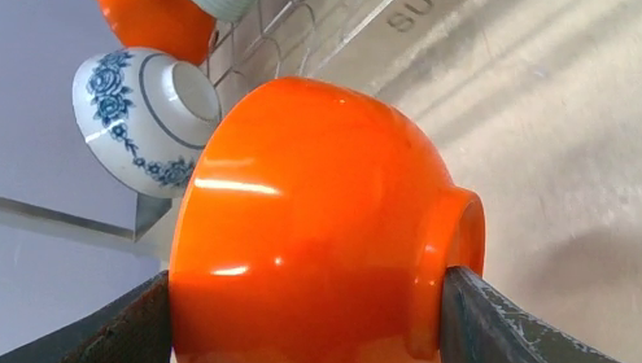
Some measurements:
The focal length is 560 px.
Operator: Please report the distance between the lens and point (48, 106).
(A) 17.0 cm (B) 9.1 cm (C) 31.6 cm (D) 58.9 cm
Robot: D
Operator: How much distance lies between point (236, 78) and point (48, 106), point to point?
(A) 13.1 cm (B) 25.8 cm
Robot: B
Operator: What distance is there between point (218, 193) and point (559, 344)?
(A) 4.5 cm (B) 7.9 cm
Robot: B
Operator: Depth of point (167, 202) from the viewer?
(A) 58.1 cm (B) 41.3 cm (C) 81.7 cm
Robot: B
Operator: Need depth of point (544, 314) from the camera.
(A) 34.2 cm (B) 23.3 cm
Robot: B
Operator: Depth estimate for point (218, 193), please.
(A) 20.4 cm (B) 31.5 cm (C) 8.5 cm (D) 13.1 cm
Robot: D
